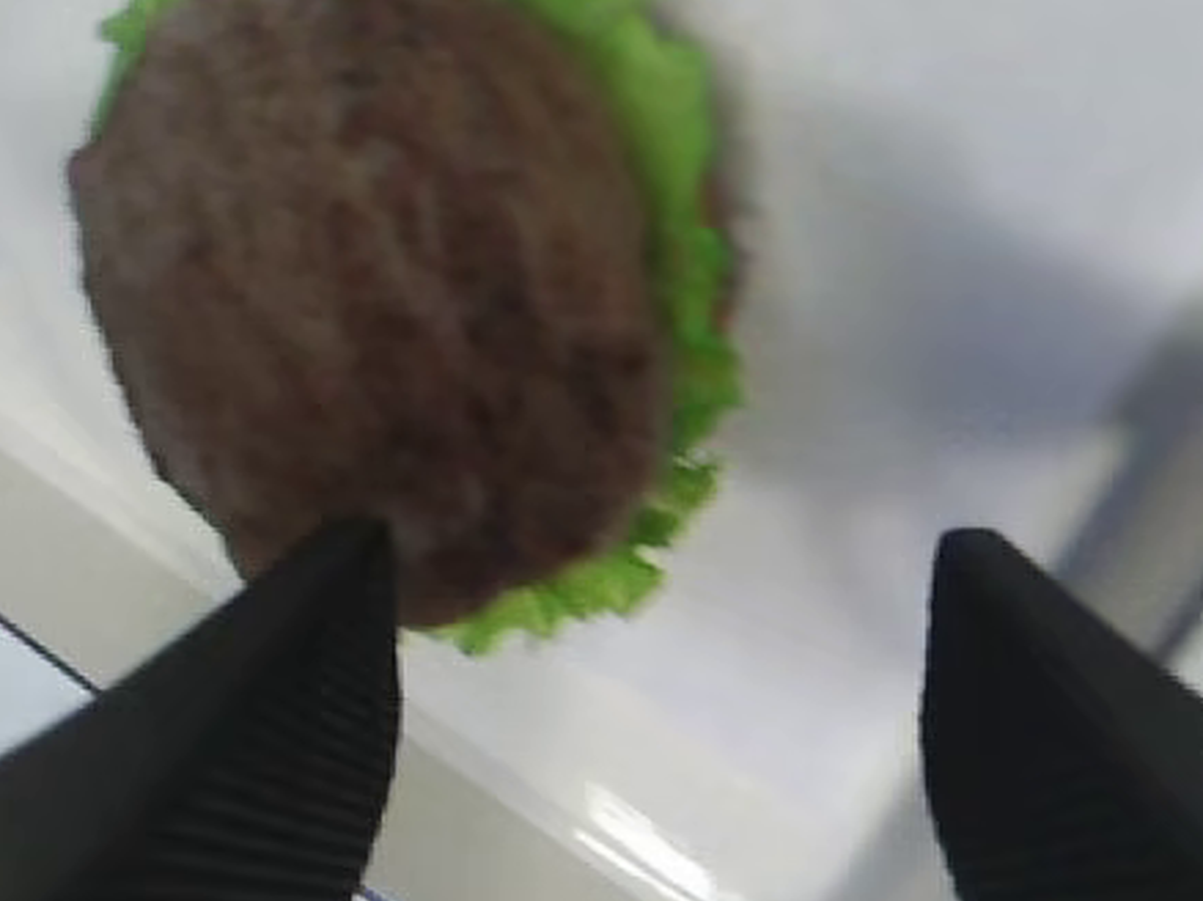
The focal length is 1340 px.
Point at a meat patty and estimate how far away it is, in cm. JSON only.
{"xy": [363, 223], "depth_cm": 15.3}
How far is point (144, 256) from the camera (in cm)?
17.1
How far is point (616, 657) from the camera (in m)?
0.223
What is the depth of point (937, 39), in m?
0.169
